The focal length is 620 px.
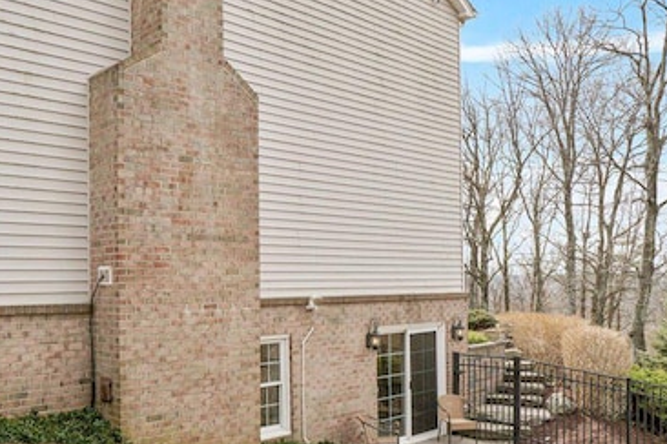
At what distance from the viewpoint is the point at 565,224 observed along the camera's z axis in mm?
26448

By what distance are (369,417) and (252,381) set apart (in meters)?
2.95

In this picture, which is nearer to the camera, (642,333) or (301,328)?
(301,328)

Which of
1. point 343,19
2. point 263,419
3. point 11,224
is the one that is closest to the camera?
point 11,224

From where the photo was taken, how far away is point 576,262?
2718cm

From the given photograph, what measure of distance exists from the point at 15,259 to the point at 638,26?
2215 centimetres

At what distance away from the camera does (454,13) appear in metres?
13.1

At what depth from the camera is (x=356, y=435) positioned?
10048 millimetres

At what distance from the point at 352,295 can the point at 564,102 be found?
19972mm

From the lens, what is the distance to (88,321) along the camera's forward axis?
24.0 feet

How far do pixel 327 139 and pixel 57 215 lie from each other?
14.8 feet

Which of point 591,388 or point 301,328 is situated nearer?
point 301,328

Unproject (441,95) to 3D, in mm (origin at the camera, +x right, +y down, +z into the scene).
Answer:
(2133, -2457, 12566)

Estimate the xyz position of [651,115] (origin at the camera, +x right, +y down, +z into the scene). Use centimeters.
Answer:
(1093, -360, 2191)

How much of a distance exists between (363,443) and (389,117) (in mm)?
5732

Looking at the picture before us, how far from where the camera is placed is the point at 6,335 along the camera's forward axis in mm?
6720

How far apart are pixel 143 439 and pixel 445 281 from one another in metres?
6.99

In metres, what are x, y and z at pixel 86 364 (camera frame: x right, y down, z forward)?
(-2.95, 1.71, 7.25)

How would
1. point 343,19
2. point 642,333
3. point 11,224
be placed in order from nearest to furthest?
point 11,224 < point 343,19 < point 642,333

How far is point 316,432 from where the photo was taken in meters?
9.48

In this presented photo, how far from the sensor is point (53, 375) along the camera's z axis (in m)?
7.02

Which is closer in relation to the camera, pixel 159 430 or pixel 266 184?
pixel 159 430

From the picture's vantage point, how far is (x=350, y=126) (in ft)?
35.1
